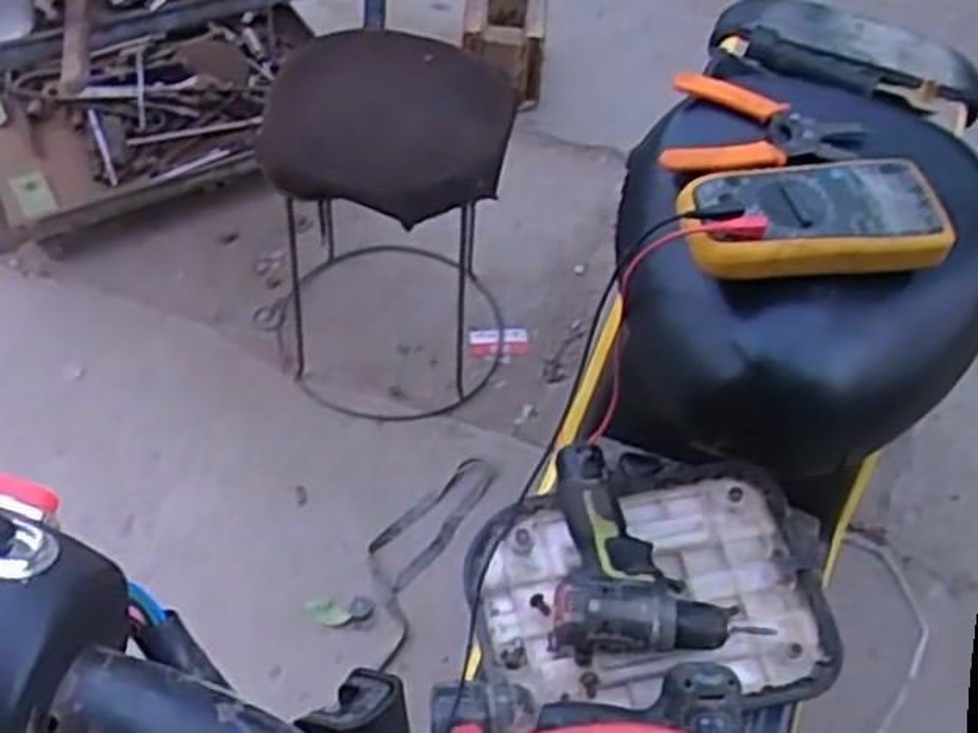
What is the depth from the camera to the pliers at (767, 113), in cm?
77.5
